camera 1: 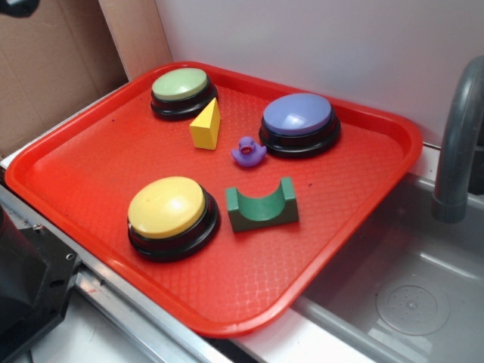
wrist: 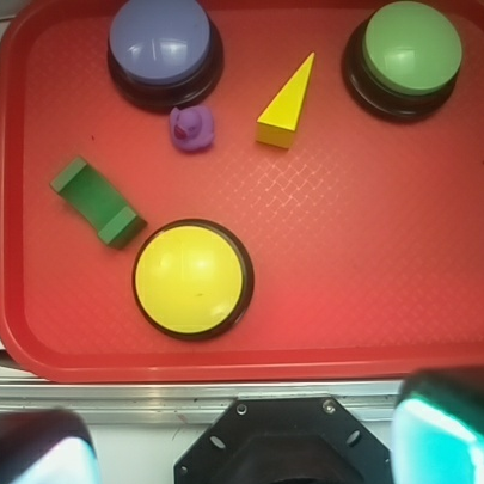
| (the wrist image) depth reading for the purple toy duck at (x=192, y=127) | 0.266m. |
